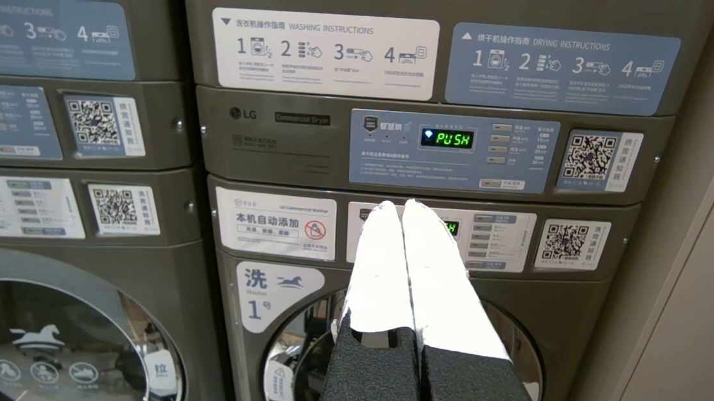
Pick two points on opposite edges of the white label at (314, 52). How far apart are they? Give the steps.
True size ≈ 28.2 cm
Edge pixels: (215, 47), (435, 60)
Size in the image = √((435 - 215)² + (60 - 47)²) = 220 px
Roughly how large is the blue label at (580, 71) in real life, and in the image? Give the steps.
True size ≈ 28.5 cm
Edge pixels: (449, 62), (668, 77)
Size in the image = √((668 - 449)² + (77 - 62)²) = 220 px
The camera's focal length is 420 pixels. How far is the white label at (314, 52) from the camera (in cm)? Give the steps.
Depth = focal length · true size / size in the image = 420 · 28.2 / 220 = 53.8 cm
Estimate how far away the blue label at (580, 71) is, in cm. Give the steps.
Depth = focal length · true size / size in the image = 420 · 28.5 / 220 = 54.4 cm
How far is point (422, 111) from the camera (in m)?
0.553
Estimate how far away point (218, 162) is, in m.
0.624
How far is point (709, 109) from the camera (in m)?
0.585
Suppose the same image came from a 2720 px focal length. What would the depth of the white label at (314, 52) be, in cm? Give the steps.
Depth = focal length · true size / size in the image = 2720 · 28.2 / 220 = 348.7 cm
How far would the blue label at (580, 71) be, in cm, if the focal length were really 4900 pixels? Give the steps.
Depth = focal length · true size / size in the image = 4900 · 28.5 / 220 = 634.8 cm
